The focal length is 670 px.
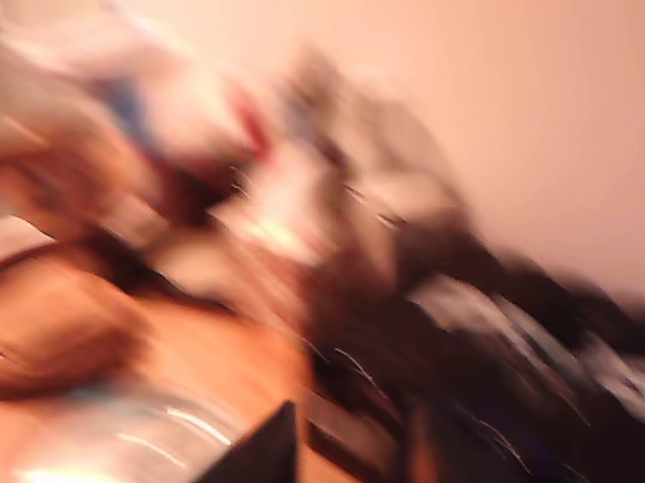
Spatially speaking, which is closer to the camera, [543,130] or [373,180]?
[543,130]

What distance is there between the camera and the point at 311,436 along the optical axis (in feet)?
1.926

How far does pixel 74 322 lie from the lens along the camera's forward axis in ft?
2.410

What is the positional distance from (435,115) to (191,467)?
432 millimetres

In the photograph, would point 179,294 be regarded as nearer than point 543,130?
No

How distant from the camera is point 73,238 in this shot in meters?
0.896

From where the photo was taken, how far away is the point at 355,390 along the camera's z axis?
20.73 inches

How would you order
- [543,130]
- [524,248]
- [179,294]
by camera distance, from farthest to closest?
1. [179,294]
2. [524,248]
3. [543,130]

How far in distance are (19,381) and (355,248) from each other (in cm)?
37.2

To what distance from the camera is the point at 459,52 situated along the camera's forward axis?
0.672 meters

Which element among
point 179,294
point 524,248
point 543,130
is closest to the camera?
point 543,130

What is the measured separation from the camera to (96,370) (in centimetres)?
72.1

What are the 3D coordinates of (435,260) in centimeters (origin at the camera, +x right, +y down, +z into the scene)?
(11.6, 2.0, 68.3)

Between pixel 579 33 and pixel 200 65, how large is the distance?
0.557 metres

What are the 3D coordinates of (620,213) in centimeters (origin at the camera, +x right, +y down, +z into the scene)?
(27.6, -2.6, 61.6)

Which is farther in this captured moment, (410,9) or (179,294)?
(179,294)

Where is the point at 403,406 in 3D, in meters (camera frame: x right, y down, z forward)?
(0.061, 0.126, 0.500)

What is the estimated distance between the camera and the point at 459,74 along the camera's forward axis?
682 mm

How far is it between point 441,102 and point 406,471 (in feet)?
1.260

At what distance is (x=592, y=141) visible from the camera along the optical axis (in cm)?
61.0

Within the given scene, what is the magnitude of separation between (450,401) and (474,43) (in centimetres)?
35.4

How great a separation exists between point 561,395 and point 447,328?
0.371 feet

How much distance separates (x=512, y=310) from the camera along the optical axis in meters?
0.599
